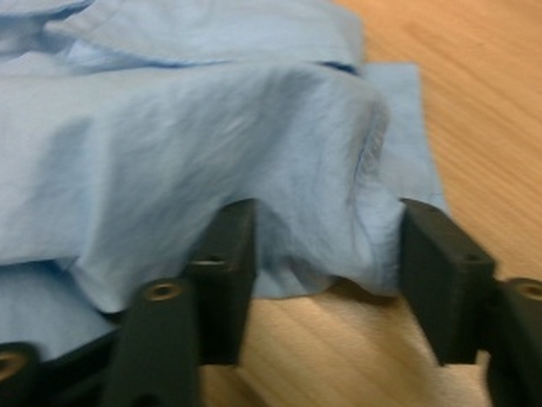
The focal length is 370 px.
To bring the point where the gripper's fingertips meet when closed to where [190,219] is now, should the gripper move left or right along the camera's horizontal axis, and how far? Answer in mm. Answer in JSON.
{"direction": "left", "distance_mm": 37}

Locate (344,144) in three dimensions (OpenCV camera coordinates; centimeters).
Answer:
(1.8, -1.5, 9.0)

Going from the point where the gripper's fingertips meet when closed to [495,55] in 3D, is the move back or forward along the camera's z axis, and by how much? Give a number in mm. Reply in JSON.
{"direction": "forward", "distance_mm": 27}

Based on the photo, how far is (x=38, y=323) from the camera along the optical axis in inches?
3.61

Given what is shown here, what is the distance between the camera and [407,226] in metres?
0.084

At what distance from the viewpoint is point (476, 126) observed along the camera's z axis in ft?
0.417

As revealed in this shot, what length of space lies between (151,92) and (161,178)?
0.067 feet

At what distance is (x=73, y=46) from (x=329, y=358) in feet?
0.436

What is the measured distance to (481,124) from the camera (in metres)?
0.127

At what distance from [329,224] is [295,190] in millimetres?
13

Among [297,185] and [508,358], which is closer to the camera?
[508,358]

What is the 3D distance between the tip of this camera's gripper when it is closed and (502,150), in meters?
0.071

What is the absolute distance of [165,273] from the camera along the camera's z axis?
0.095 m

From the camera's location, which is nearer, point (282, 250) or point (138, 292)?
point (138, 292)

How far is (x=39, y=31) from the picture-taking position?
0.138m

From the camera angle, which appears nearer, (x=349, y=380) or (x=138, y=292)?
(x=138, y=292)

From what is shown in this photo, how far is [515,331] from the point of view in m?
0.057

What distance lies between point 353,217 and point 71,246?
69mm

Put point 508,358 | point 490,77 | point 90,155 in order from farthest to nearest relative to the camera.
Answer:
point 490,77 > point 90,155 > point 508,358

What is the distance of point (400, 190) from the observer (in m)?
0.098

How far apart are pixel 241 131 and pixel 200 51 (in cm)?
5.0

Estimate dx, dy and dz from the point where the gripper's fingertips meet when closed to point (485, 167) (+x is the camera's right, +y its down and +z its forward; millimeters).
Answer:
(57, -21, 10)

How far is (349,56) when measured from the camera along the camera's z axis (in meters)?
0.112

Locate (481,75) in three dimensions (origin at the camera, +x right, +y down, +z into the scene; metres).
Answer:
(0.081, -0.049, 0.135)

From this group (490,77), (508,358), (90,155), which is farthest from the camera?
(490,77)

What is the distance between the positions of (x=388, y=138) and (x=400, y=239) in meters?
0.033

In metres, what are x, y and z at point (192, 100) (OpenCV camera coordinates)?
(-0.018, -0.024, 0.088)
